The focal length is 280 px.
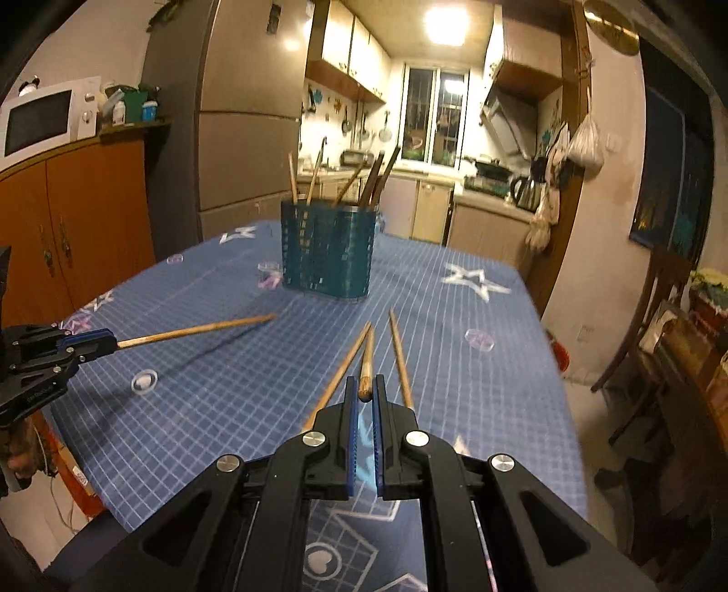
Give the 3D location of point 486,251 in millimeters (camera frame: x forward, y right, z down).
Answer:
(1463, 698, -335)

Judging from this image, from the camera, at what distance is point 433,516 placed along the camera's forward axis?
0.045m

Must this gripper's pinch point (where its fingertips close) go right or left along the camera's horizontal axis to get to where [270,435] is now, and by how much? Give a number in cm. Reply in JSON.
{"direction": "left", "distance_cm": 8.1}

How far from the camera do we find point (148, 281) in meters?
0.436

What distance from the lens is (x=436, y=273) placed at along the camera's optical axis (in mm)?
546

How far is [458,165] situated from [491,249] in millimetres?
2122

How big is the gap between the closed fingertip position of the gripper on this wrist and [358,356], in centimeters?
18.5

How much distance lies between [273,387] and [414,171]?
317.1 centimetres

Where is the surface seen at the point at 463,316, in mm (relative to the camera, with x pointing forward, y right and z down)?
(411, 154, 10)

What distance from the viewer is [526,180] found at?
51.42 inches

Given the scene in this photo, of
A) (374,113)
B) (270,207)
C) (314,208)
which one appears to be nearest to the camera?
(314,208)

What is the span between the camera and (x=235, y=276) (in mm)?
469

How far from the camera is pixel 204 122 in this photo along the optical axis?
64.5cm

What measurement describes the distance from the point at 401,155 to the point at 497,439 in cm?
359.6

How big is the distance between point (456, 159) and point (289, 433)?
11.739ft

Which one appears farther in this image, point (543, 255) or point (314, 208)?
point (543, 255)

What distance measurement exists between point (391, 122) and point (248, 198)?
2.751 meters

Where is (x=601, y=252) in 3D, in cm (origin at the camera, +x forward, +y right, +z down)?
(97.2, 115.8, -28.0)

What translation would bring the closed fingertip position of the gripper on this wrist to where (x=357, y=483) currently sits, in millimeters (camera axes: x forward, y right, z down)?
(54, -5, 94)

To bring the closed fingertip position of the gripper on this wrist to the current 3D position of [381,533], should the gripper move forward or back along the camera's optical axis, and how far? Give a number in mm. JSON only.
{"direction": "forward", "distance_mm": 19}

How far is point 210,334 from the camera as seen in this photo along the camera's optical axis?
323 millimetres

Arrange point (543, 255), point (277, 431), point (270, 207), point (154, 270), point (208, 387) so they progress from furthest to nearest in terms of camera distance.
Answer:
point (543, 255) → point (270, 207) → point (154, 270) → point (208, 387) → point (277, 431)

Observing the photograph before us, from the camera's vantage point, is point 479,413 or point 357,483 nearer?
point 357,483

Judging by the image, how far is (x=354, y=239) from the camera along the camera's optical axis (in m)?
0.374

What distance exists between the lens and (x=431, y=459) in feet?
0.207

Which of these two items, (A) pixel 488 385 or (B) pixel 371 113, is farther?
(B) pixel 371 113

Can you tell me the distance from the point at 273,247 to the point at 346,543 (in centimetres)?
59.3
